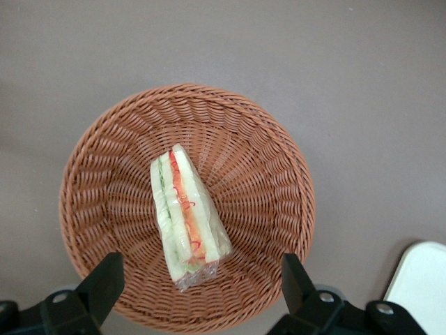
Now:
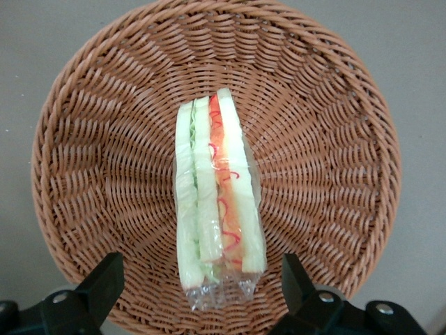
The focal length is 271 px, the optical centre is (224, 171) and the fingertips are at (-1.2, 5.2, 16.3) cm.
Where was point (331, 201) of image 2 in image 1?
[276, 198]
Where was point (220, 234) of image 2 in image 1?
[189, 243]
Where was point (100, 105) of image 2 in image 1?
[101, 161]
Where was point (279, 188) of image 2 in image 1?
[236, 200]
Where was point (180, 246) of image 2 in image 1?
[166, 256]
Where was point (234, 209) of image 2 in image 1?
[194, 226]
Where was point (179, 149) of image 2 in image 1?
[155, 195]
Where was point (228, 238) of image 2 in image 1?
[194, 245]
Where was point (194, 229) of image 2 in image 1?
[172, 244]
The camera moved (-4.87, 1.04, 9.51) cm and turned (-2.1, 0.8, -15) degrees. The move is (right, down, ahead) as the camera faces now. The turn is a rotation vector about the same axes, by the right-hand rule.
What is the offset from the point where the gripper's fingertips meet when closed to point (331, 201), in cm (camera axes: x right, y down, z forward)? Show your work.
Same point in image 1: (276, 198)
Lens distortion: small
With the camera's turn undone = (276, 198) rotated by (2.1, -0.8, 15) degrees = (265, 200)
Parallax in x = 265 - 331 = -66 px
Pixels from centre = 265 - 224 = 41 px
Depth = (focal length * move right - pixels from centre * move ahead) / parallax = (271 * (-4.87) - 41 * 9.51) / (-66) = (-1319.77 - 389.91) / (-66) = -1709.68 / (-66) = 25.9 cm
Right of the camera = (x - centre x) * depth / focal length = (331 - 224) * 25.9 / 271 = 10.2 cm
Down from the camera = (y - centre y) * depth / focal length = (201 - 171) * 25.9 / 271 = 2.9 cm
Offset = (right, down, depth) - fingertips = (10.2, 2.9, 25.9) - (-1.2, 5.2, 16.3) = (11.4, -2.3, 9.6) cm
Would closing now pinch that exact spot? no
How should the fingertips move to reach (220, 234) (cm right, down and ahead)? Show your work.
Same point in image 1: (189, 243)
Lens distortion: small
With the camera's turn undone = (189, 243) rotated by (2.1, -0.8, 15) degrees = (169, 221)
Parallax in x = 169 - 220 = -51 px
Pixels from centre = 169 - 224 = -55 px
Depth = (focal length * move right - pixels from centre * move ahead) / parallax = (271 * (-4.87) - (-55) * 9.51) / (-51) = (-1319.77 - (-523.05)) / (-51) = -796.72 / (-51) = 15.6 cm
Right of the camera = (x - centre x) * depth / focal length = (220 - 224) * 15.6 / 271 = -0.2 cm
Down from the camera = (y - centre y) * depth / focal length = (234 - 171) * 15.6 / 271 = 3.6 cm
Offset = (right, down, depth) - fingertips = (-0.2, 3.6, 15.6) - (-1.2, 5.2, 16.3) = (1.0, -1.6, -0.7) cm
Would closing now pinch that exact spot? maybe
